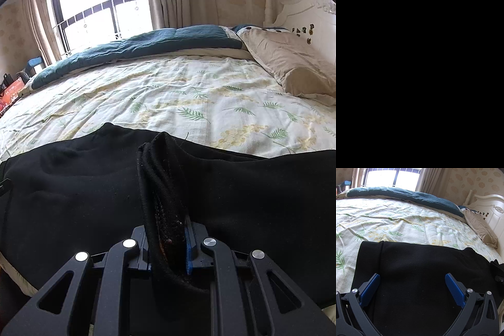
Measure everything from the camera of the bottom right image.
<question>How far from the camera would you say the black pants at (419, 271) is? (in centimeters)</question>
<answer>11.1</answer>
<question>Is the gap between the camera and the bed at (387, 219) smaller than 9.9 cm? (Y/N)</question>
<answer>N</answer>
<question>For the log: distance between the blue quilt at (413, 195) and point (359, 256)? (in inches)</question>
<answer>27.2</answer>
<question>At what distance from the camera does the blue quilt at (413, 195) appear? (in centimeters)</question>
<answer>57.1</answer>
